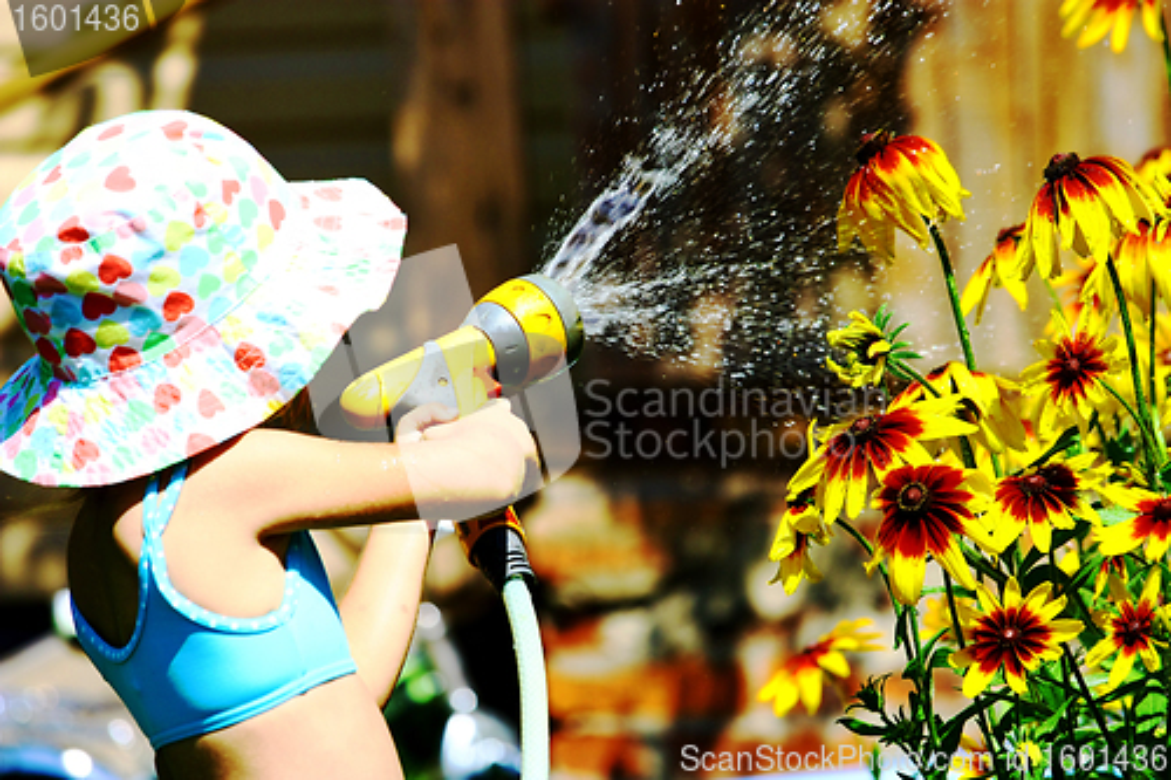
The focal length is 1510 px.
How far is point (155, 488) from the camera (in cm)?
92.7
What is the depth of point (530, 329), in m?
1.030
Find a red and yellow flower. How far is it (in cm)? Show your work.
Location: (874, 450)
Endpoints: (790, 493), (959, 401)
Apparent span = √((959 - 790)² + (493 - 401)²) = 192 px
Physical span ≈ 12.0 cm
Distance = focal length × physical span / apparent span = 1510 × 12.0 / 192 = 94.4 cm
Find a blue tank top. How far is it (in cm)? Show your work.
Location: (216, 647)
Endpoints: (87, 654), (345, 633)
Apparent span = √((345 - 87)² + (654 - 633)²) = 259 px
Physical span ≈ 16.2 cm
Distance = focal length × physical span / apparent span = 1510 × 16.2 / 259 = 94.4 cm
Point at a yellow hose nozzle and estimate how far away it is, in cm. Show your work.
Location: (476, 354)
Endpoints: (345, 415), (577, 310)
Apparent span = √((577 - 345)² + (415 - 310)²) = 255 px
Physical span ≈ 17.3 cm
Distance = focal length × physical span / apparent span = 1510 × 17.3 / 255 = 102.4 cm
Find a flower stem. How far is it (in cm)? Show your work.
Location: (1134, 364)
Endpoints: (1108, 256), (1158, 469)
Apparent span = √((1158 - 1108)² + (469 - 256)²) = 219 px
Physical span ≈ 14.6 cm
Distance = focal length × physical span / apparent span = 1510 × 14.6 / 219 = 100.7 cm
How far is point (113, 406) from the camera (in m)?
0.919
